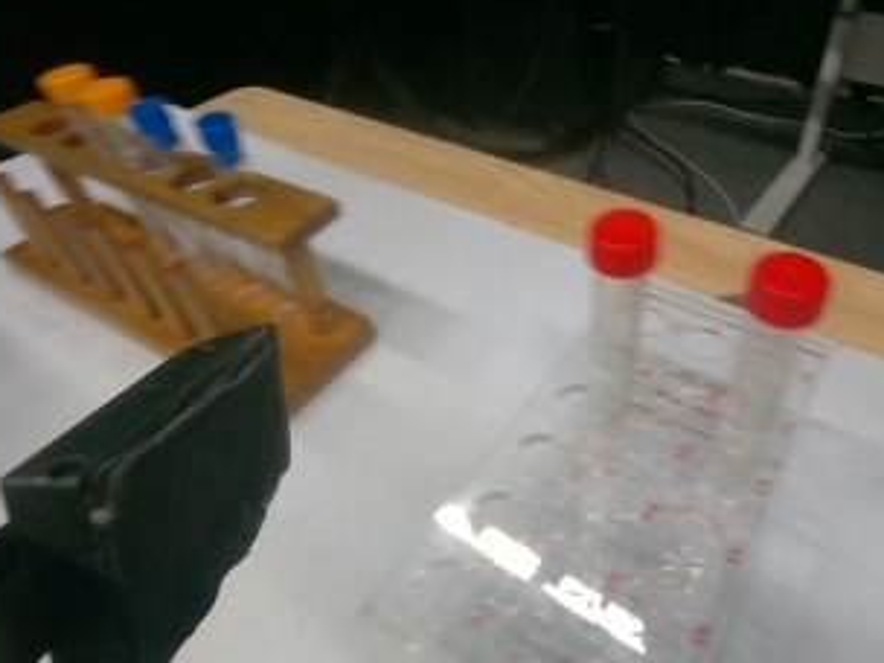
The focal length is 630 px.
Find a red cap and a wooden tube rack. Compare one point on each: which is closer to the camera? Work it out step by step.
Red cap: at (789, 292), depth ≈ 15.9 cm
Wooden tube rack: at (167, 289), depth ≈ 29.7 cm
Compare the depths: 15.9 < 29.7
Closer to the camera: red cap
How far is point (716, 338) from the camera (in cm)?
22.8
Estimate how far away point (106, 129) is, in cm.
28.7
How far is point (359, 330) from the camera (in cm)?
31.8
